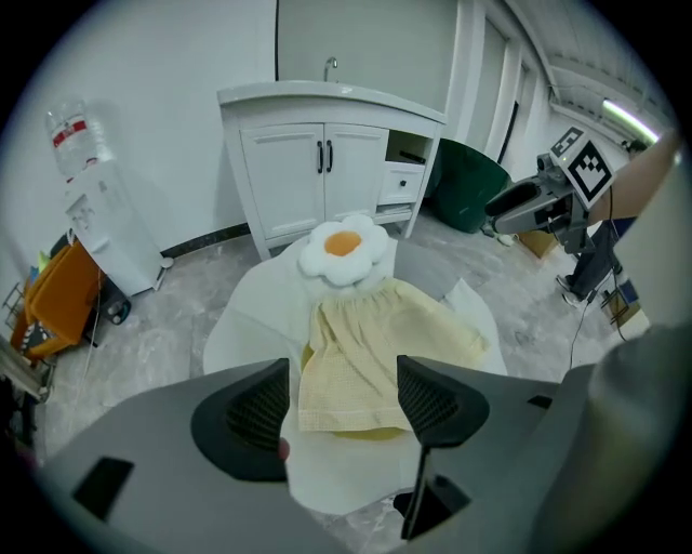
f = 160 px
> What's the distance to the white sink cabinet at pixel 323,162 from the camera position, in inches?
Around 21.8 inches.
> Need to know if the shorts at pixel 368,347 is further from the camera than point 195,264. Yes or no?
No
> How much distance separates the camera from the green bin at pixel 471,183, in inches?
About 34.8 inches.
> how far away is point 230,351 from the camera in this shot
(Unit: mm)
Maybe 328 millimeters.
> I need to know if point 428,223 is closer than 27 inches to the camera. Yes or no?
No
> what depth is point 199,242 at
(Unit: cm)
That's 90.9 centimeters.
